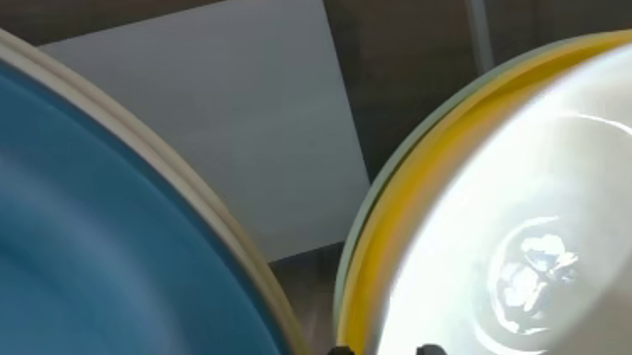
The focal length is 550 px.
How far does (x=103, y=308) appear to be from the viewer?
13.6cm

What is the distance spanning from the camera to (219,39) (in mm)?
148

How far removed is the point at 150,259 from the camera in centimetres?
12.7

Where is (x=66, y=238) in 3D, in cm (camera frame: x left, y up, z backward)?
(5.4, -1.3, -12.9)

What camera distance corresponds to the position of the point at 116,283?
13.1 centimetres

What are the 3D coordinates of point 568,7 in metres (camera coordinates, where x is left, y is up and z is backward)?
(-0.073, 0.049, -0.149)

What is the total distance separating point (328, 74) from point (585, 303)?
0.096 meters

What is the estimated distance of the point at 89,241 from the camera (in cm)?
12.8

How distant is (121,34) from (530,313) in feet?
0.431

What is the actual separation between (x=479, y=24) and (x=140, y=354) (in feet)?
0.404

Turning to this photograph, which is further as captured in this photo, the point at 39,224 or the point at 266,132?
the point at 266,132

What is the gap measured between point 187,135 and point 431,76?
6.9 centimetres

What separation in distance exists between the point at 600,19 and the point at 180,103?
0.122m

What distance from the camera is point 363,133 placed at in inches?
6.09

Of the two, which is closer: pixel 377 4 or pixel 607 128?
pixel 607 128

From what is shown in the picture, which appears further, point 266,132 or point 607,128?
point 266,132

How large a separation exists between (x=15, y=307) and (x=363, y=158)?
93 millimetres

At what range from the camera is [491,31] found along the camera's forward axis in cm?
15.0

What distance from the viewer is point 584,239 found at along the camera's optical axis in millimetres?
139

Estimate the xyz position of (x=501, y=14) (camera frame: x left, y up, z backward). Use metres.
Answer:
(-0.053, 0.046, -0.149)

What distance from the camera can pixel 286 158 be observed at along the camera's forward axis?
155 millimetres
